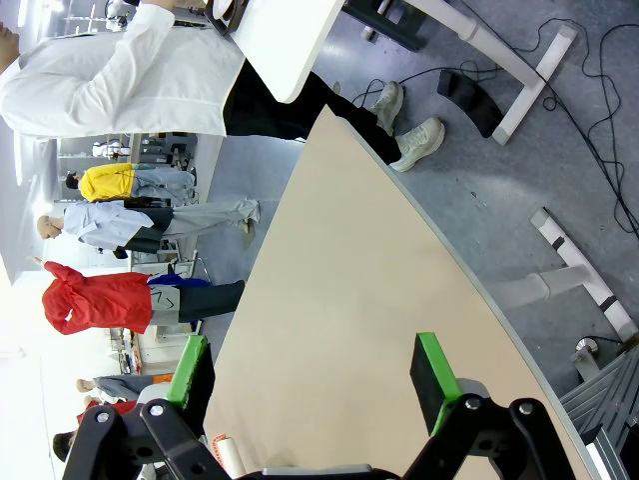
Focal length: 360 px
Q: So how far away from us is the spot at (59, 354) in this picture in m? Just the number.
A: 4.49
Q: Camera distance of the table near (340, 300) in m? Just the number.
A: 0.48
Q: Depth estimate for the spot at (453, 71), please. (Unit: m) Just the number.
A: 1.23
